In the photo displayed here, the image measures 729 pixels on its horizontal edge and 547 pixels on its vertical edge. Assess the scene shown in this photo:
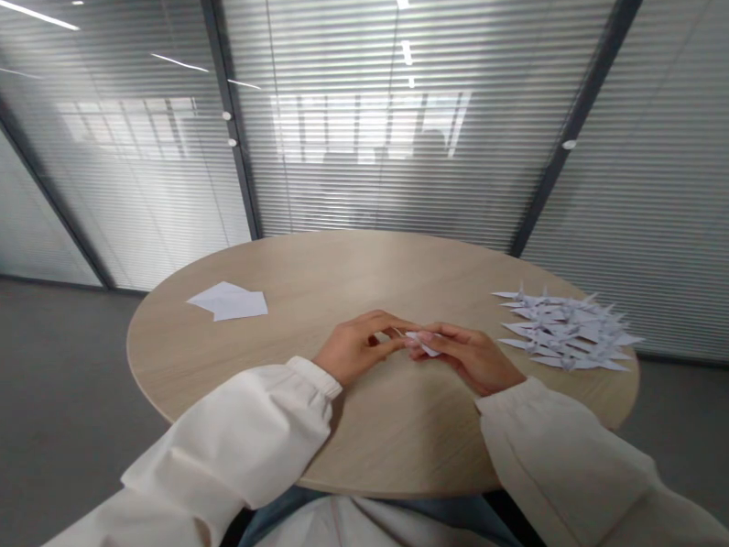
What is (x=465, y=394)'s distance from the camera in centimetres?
34.6

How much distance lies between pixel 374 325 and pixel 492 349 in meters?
0.123

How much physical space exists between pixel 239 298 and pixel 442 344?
376 millimetres

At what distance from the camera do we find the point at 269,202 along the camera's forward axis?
1264 mm

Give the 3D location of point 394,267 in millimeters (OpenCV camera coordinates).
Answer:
(67, -18, 687)

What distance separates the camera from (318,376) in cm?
28.1

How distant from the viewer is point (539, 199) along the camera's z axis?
1.094 meters

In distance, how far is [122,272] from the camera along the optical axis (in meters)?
1.900

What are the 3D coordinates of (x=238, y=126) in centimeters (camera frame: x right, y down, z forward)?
(-46.1, -71.3, 104.9)

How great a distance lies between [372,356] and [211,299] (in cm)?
35.6

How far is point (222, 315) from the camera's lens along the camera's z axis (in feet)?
1.541

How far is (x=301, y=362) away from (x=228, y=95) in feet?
4.013

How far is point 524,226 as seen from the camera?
1160 mm

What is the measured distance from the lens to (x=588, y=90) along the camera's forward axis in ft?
2.893

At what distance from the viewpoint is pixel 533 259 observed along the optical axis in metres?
1.177

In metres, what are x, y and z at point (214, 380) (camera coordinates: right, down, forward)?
(-0.188, 0.178, 0.346)
